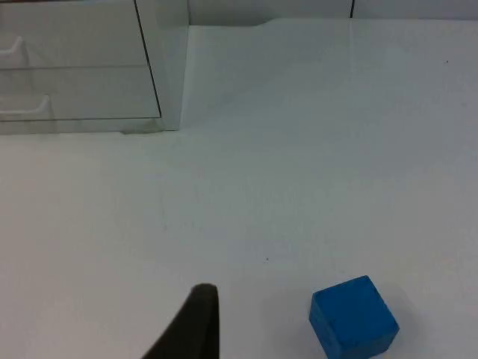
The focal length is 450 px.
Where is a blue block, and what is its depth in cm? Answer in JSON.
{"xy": [352, 318], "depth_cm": 34.9}
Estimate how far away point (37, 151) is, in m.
0.561
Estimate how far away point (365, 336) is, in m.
0.339
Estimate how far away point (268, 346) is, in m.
0.390
